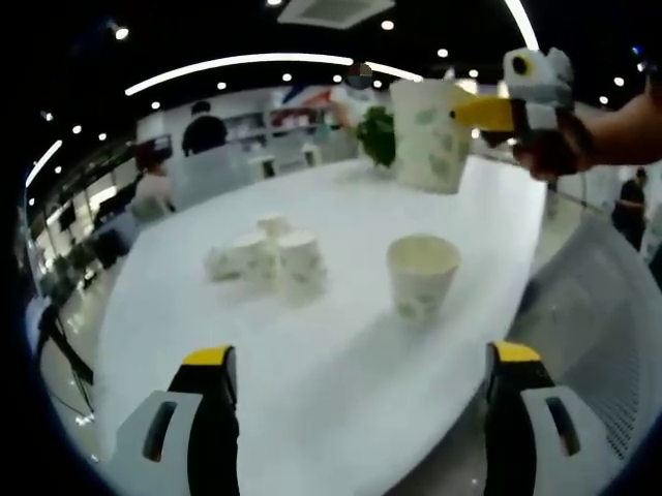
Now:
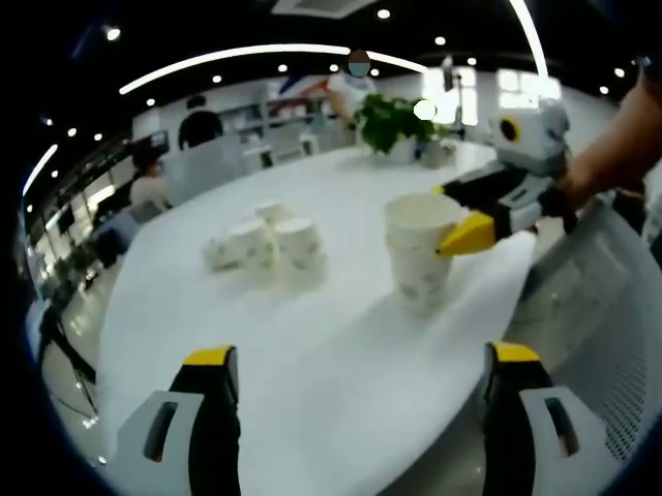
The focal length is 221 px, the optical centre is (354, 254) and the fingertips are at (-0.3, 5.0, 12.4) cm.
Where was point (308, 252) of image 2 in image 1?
[309, 266]
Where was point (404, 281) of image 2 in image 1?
[402, 301]
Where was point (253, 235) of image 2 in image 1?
[255, 247]
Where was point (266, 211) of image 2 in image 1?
[268, 223]
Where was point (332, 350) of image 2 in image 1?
[332, 363]
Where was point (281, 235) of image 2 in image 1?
[283, 248]
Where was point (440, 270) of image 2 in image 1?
[437, 290]
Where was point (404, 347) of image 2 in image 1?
[403, 363]
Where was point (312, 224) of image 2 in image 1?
[313, 239]
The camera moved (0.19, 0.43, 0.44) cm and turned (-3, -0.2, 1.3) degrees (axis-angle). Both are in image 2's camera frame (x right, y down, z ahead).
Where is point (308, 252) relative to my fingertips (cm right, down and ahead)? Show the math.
In image 1: (309, 266)
Lens distortion: small
With the camera's turn undone = (309, 266) rotated by (3, 0.2, -1.3) degrees = (310, 255)
Shift in y = 255 - 252 = 3 px, too small to triangulate
Estimated depth ≈ 25.6 cm
Right of the camera = (x - centre x) × depth / focal length = (308 - 354) × 25.6 / 221 = -5.3 cm
Down from the camera = (y - centre y) × depth / focal length = (252 - 254) × 25.6 / 221 = -0.2 cm
Offset = (right, down, depth) - fingertips = (-5.3, -0.2, 25.6) - (-0.3, 5.0, 12.4) = (-5.0, -5.2, 13.2) cm
Between the fingers? no
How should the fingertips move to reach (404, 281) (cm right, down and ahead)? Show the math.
In image 1: (402, 301)
Lens distortion: small
With the camera's turn undone = (402, 301) rotated by (3, 0.2, -1.3) degrees = (403, 288)
Shift in y = 288 - 281 = 7 px, too small to triangulate
Estimated depth ≈ 20.1 cm
Right of the camera ≈ 4.7 cm
Down from the camera ≈ 2.5 cm
Offset = (right, down, depth) - fingertips = (4.7, 2.5, 20.1) - (-0.3, 5.0, 12.4) = (5.0, -2.5, 7.7) cm
Between the fingers? no
